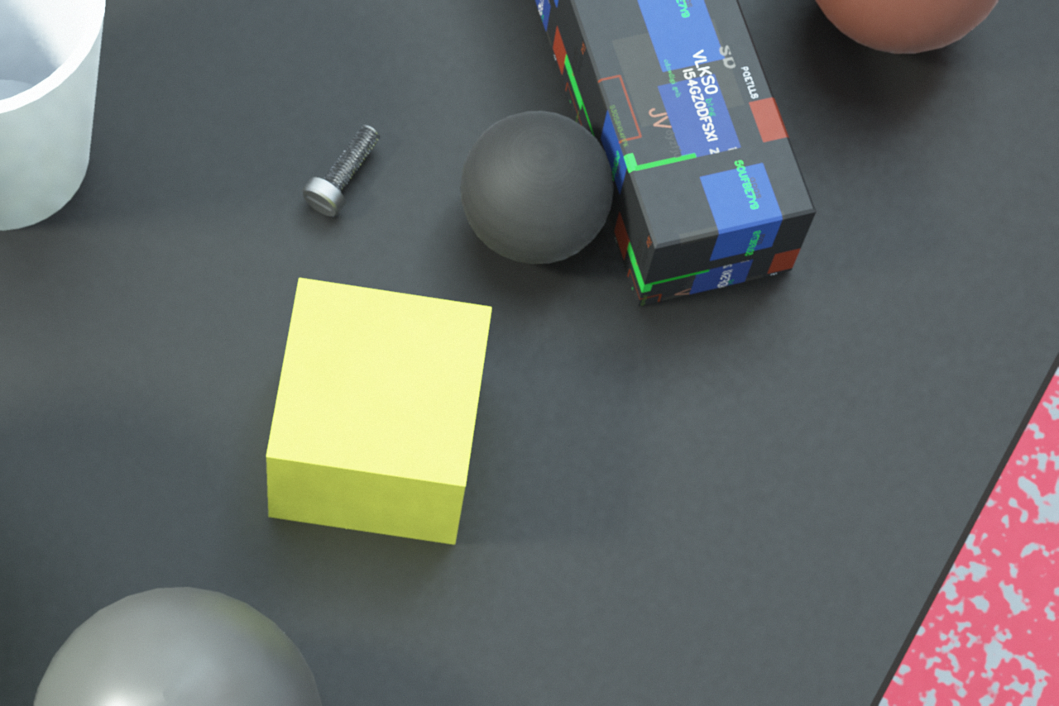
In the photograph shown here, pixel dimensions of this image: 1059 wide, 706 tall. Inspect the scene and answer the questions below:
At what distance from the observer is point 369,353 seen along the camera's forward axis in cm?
60.0

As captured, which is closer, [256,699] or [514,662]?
[256,699]

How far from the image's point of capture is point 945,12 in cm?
65.7

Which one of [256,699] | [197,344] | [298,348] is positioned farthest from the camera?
[197,344]

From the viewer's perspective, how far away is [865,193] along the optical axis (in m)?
0.678

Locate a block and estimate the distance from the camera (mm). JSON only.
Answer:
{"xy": [376, 411], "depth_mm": 594}

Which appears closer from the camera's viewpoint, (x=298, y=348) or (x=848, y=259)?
(x=298, y=348)

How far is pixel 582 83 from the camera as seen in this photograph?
66.0cm

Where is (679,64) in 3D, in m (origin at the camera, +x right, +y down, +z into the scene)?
(0.039, -0.075, 0.646)

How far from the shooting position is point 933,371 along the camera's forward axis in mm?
658

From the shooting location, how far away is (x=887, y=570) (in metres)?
0.634

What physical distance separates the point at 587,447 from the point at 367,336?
0.073m

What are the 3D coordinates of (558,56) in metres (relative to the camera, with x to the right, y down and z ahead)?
(0.008, -0.081, 0.681)

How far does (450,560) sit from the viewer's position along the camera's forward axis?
0.626 m

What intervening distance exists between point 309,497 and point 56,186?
0.352 feet

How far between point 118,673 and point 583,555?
0.448 ft

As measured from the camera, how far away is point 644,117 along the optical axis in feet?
2.096

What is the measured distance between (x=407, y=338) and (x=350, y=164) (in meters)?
0.075
